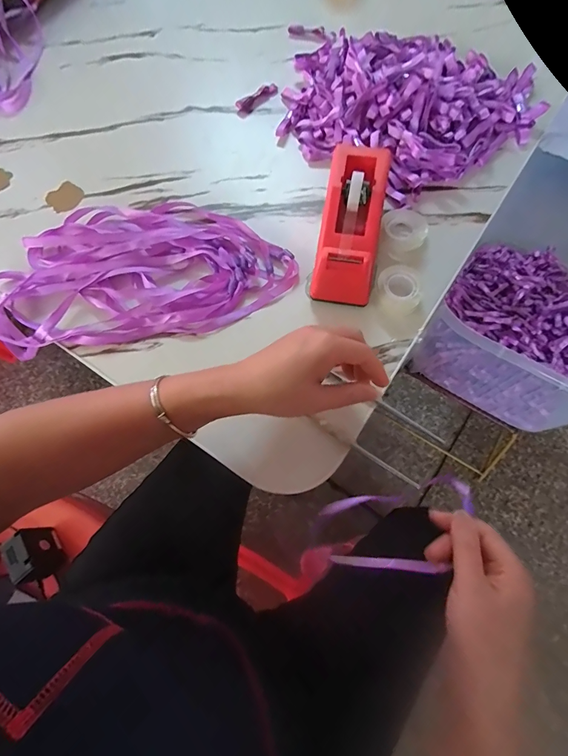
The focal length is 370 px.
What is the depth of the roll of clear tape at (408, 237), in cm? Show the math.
Endpoints: (402, 208), (402, 259)
Physical span ≈ 5.6 cm
Apparent span = 259 − 208 = 51 px
Distance = focal length × physical span / apparent span = 370 × 5.6 / 51 = 40.6 cm
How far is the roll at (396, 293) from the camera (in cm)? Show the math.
Endpoints: (398, 265), (398, 314)
Physical span ≈ 5.1 cm
Apparent span = 314 − 265 = 49 px
Distance = focal length × physical span / apparent span = 370 × 5.1 / 49 = 38.5 cm
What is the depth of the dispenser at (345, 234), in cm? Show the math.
Endpoints: (364, 147), (338, 303)
Physical span ≈ 16.4 cm
Apparent span = √((364 − 338)² + (303 − 147)²) = 158 px
Distance = focal length × physical span / apparent span = 370 × 16.4 / 158 = 38.4 cm
